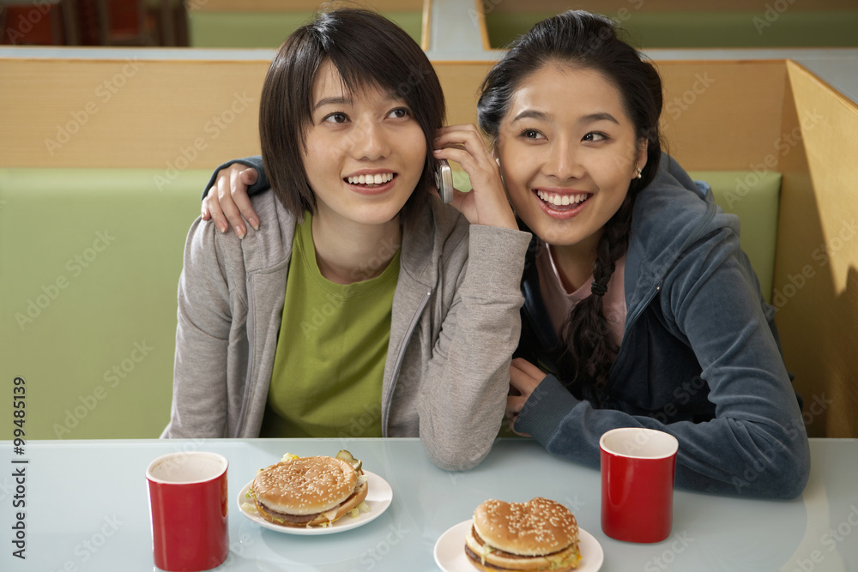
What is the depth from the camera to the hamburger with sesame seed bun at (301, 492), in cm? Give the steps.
Opposite edges: (249, 495), (366, 478)
Actual size parallel to the image plane ≈ 13.0 cm
Size in the image = sqrt((366 - 249)^2 + (495 - 478)^2) = 118 px
Focal length ≈ 770 px
Distance from the camera = focal length * actual size / size in the image = 770 * 13.0 / 118 = 84.8 cm
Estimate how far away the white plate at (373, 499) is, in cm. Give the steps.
Opposite edges: (239, 509), (392, 494)
Actual size parallel to the image plane ≈ 17.1 cm
Size in the image = sqrt((392 - 239)^2 + (509 - 494)^2) = 154 px
Distance from the camera = focal length * actual size / size in the image = 770 * 17.1 / 154 = 85.5 cm
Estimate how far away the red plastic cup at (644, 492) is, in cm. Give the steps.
Opposite edges: (639, 428), (639, 543)
Actual size parallel to the image plane ≈ 12.3 cm
Size in the image = 543 - 428 = 115 px
Distance from the camera = focal length * actual size / size in the image = 770 * 12.3 / 115 = 82.4 cm
